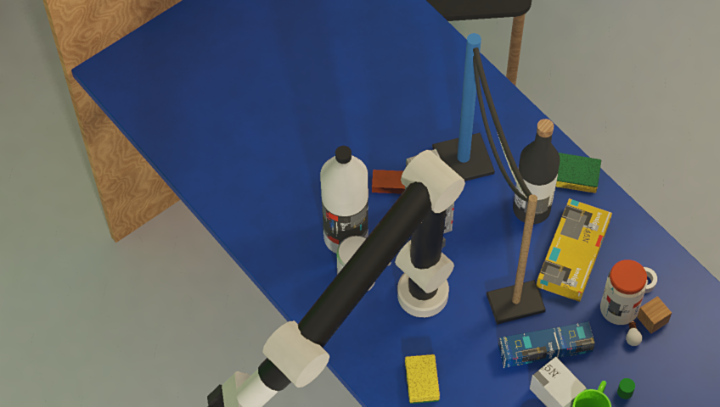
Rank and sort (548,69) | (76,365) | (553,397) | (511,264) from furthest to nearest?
(548,69) > (76,365) > (511,264) > (553,397)

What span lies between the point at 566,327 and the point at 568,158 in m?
0.385

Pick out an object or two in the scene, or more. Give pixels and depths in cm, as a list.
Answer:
- bulb (633,335): 305.7 cm

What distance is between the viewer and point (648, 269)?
3.140 metres

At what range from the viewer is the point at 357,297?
8.789 ft

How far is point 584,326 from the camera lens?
10.026 feet

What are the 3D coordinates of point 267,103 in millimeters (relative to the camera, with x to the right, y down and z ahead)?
(-193, -209, 3365)

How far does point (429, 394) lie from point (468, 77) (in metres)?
0.594

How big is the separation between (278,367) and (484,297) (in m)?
0.623

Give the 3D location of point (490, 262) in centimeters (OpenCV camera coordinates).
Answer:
(25.5, 11.6, 317.1)

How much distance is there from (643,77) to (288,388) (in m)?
1.284

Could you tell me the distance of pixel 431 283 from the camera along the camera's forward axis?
2997mm

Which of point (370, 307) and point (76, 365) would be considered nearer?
point (370, 307)

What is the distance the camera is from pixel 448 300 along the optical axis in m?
3.130

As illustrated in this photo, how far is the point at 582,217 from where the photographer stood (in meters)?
3.177

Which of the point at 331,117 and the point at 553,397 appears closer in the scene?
the point at 553,397

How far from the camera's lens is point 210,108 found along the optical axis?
11.022 ft

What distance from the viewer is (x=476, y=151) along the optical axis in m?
3.283
